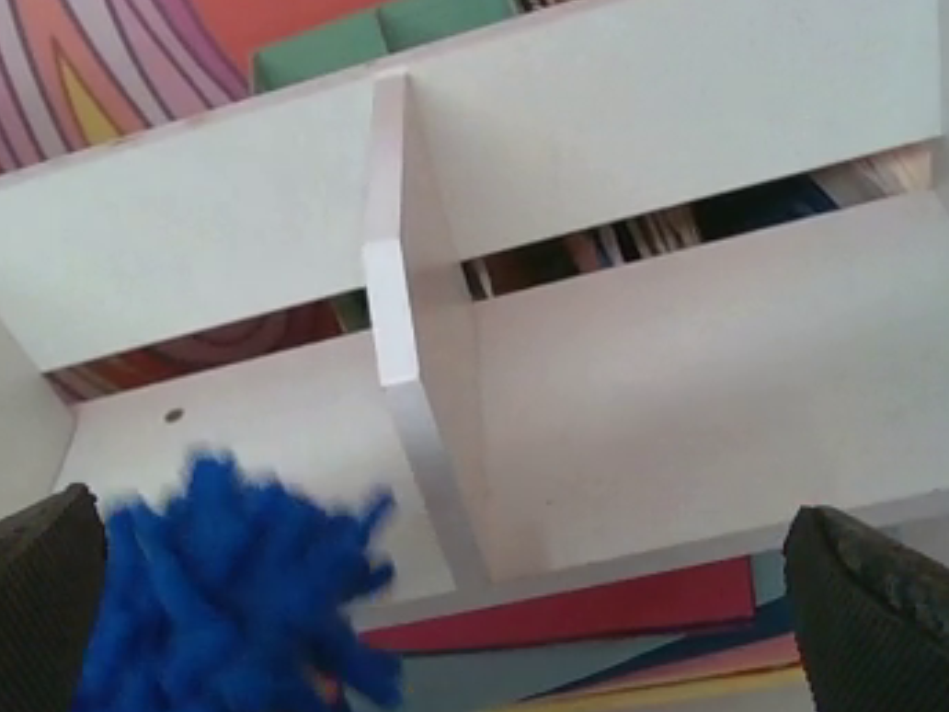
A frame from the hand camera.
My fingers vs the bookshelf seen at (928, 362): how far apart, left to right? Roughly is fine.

right by 15 cm

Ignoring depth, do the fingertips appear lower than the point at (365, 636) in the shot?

no

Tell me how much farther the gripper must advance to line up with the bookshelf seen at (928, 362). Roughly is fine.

15 cm

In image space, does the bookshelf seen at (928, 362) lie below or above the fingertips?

above

